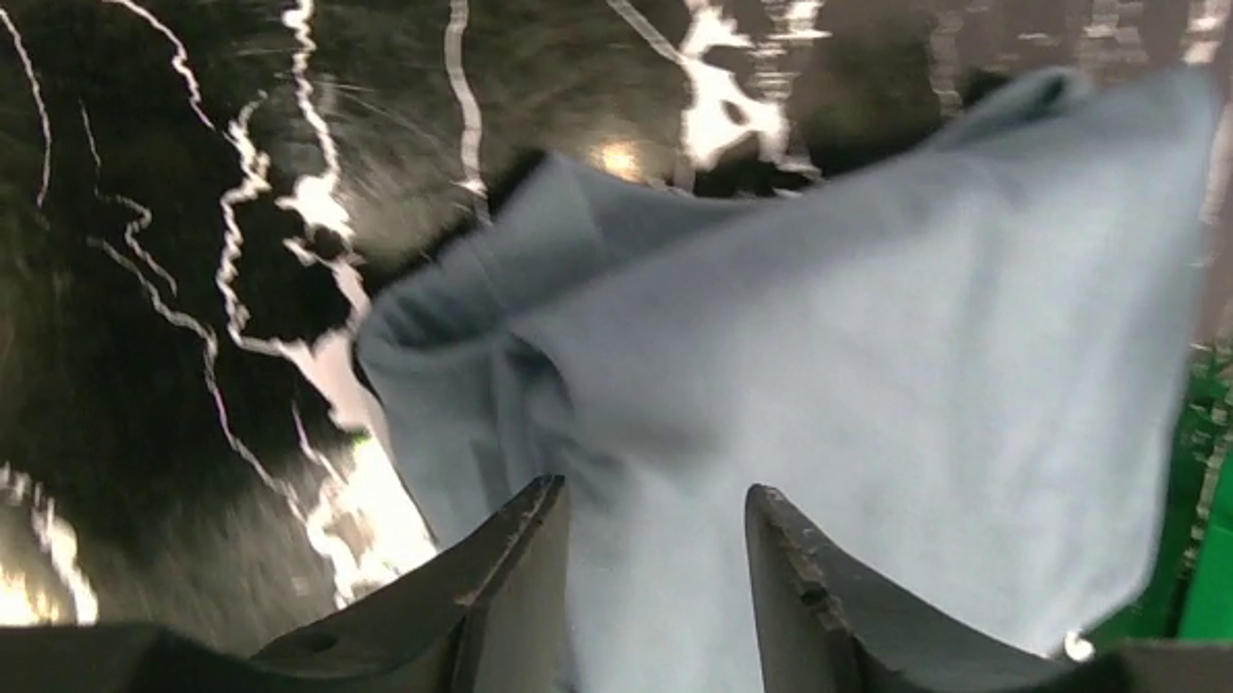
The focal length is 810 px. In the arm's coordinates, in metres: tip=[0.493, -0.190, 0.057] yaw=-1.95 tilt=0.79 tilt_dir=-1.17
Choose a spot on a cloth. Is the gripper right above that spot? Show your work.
Cloth: at (935, 345)
Where the gripper would land: (618, 475)
Error right in the image ≈ 0.090 m
Error up in the image ≈ 0.014 m
Image right, in the arm's axes = (cos(yaw), sin(yaw)) = (cos(-1.95), sin(-1.95)) = (-0.370, -0.929)
Image up, in the arm's axes = (-sin(yaw), cos(yaw)) = (0.929, -0.370)
Move = error right × image right + error up × image up = 0.090 × (-0.370, -0.929) + 0.014 × (0.929, -0.370) = (-0.020, -0.089) m
Goal = tip + move = (0.493, -0.190) + (-0.020, -0.089) = (0.473, -0.279) m
Length of the move = √((-0.020)² + (-0.089)²) = 0.091 m
Lined up (within 0.02 m)? 0.091 ≥ 0.02, so no
